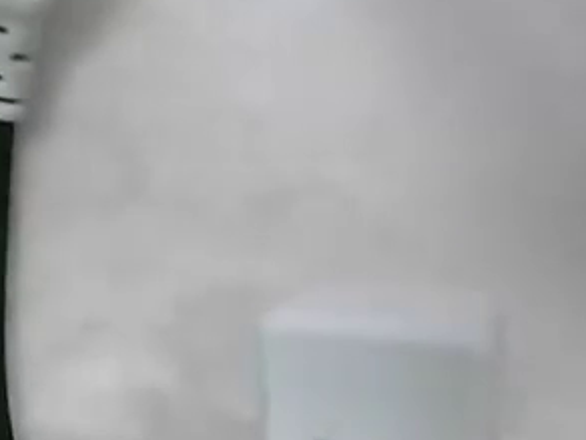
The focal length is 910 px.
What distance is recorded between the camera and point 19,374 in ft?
0.52

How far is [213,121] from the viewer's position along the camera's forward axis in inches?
5.52

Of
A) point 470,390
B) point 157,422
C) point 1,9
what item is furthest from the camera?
point 157,422

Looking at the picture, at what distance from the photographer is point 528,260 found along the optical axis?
0.15 meters

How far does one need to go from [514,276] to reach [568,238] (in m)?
0.01

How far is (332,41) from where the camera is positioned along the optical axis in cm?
13.6

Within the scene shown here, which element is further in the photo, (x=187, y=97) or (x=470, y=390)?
(x=187, y=97)

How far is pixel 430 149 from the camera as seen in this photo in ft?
0.47

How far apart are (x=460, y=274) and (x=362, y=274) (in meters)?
0.02

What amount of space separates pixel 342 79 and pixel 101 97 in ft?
0.12

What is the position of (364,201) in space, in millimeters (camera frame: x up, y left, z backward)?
(3, -11, -147)

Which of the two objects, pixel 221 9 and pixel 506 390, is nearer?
pixel 221 9

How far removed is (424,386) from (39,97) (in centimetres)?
7.2

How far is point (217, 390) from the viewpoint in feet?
0.53

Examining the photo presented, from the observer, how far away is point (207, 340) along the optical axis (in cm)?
15.6

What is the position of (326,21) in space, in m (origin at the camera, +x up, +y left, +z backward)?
(0.028, -0.005, -0.135)

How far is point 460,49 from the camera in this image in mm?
138
